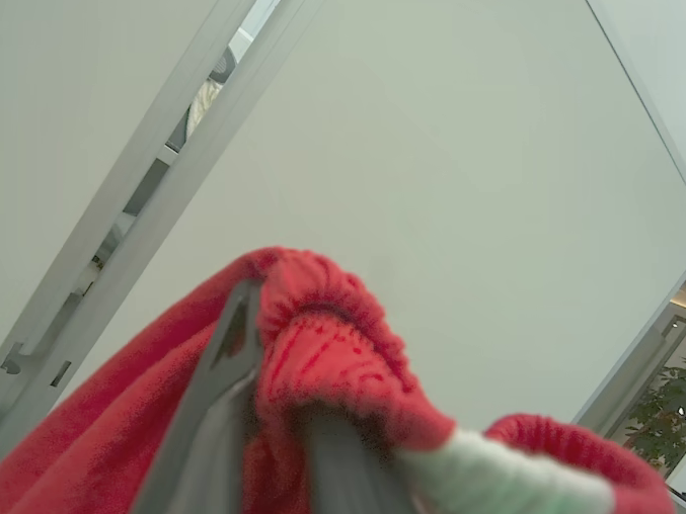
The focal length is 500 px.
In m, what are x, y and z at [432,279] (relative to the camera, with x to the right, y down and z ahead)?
(0.125, 0.033, 0.748)

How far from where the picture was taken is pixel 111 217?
1.608 feet

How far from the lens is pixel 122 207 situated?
492 millimetres

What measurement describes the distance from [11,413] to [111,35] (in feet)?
1.385

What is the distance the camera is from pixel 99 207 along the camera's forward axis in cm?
48.0

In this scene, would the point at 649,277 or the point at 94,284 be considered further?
the point at 649,277

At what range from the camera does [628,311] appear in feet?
3.386

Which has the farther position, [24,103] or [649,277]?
[649,277]

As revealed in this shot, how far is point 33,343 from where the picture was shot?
49.1 cm

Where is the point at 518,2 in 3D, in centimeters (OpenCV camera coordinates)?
(21.1, -31.1, 64.0)

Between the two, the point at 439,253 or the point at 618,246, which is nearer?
the point at 439,253

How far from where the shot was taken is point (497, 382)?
928 mm

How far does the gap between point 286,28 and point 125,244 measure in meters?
0.284

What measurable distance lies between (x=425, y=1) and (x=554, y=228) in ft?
1.416

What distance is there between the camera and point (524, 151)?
2.453ft

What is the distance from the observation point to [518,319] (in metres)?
0.889

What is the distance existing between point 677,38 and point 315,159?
1.995 feet

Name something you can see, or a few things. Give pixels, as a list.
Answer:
- red garment (349, 347)
